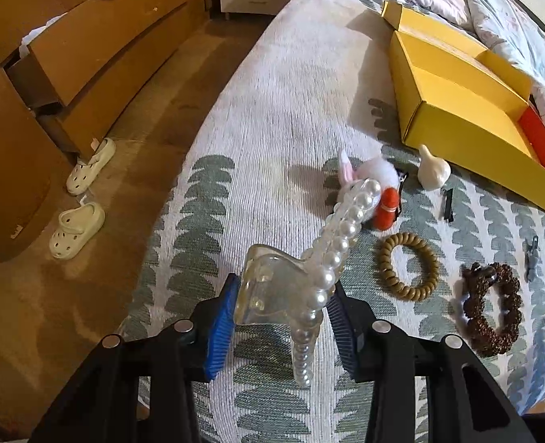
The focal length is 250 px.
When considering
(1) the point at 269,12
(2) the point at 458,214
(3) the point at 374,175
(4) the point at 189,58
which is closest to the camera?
(3) the point at 374,175

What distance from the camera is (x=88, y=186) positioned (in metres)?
0.683

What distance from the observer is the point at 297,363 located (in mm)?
109

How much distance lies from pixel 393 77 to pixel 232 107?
0.215 metres

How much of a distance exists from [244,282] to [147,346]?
0.153 feet

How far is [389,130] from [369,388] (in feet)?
0.769

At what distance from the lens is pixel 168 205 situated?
0.720 ft

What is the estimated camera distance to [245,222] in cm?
18.4

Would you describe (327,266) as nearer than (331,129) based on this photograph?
Yes

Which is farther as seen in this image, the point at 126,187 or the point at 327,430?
the point at 126,187

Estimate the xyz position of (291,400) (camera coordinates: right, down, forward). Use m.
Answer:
(0.011, 0.106, 0.121)

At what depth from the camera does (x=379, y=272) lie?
0.162 metres

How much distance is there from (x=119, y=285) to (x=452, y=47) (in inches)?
41.67

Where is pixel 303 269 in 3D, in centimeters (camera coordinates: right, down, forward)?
(1.1, 1.8, 9.1)

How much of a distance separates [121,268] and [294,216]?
2.041 ft

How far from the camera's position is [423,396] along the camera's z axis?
0.109 meters

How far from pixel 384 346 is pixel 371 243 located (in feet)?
0.388

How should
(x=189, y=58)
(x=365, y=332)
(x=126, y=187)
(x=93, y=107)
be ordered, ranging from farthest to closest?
(x=189, y=58)
(x=126, y=187)
(x=93, y=107)
(x=365, y=332)

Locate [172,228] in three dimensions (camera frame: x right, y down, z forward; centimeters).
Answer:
(-8.4, 0.6, 19.8)

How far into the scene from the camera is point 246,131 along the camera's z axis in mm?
239

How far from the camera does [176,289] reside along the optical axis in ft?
0.554

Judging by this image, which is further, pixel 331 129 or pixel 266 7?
pixel 266 7

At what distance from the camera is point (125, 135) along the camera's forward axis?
787 mm
